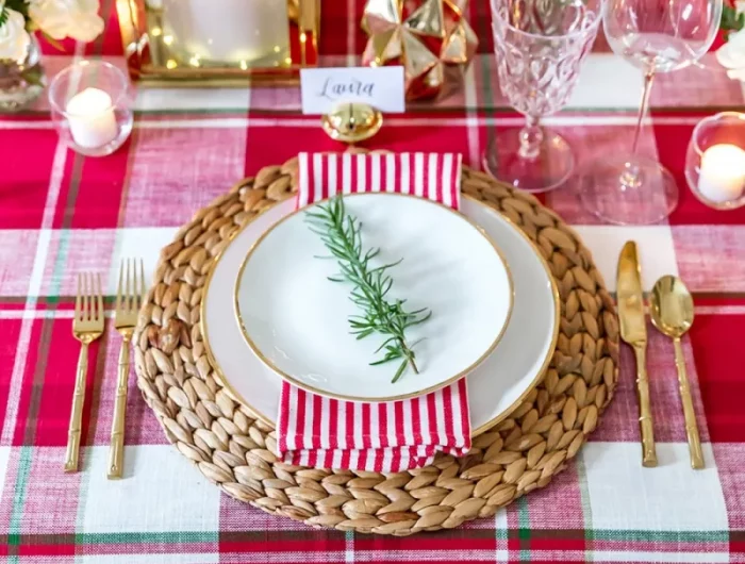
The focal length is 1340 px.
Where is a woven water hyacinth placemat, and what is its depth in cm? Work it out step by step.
Pixel: (374, 492)
Endpoints: (139, 372), (612, 394)
Size in the image = sqrt((612 - 139)^2 + (394 - 372)^2) = 474 px
Actual size: about 36.0 cm
Depth = focal length * actual size / size in the image = 1340 * 36.0 / 474 = 101.8 cm
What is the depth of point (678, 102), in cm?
127.6
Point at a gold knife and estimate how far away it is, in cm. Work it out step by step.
Pixel: (635, 341)
Endpoints: (627, 241), (650, 466)
Size in the image = sqrt((650 - 627)^2 + (466 - 241)^2) = 226 px
Actual size: about 18.4 cm
Depth = focal length * actual size / size in the image = 1340 * 18.4 / 226 = 109.1 cm
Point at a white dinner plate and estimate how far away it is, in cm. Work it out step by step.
Pixel: (482, 382)
Endpoints: (201, 328), (556, 325)
Size in the image = sqrt((556 - 201)^2 + (328 - 325)^2) = 355 px
Actual size: about 27.0 cm
Depth = focal length * actual size / size in the image = 1340 * 27.0 / 355 = 101.9 cm
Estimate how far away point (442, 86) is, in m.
1.276
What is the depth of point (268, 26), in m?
1.259
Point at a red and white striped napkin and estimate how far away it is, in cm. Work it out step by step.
Pixel: (376, 421)
Endpoints: (369, 469), (382, 156)
Size in the image = sqrt((382 - 369)^2 + (469 - 156)^2) = 313 px
Actual size: about 22.8 cm
Depth = focal length * actual size / size in the image = 1340 * 22.8 / 313 = 97.6 cm
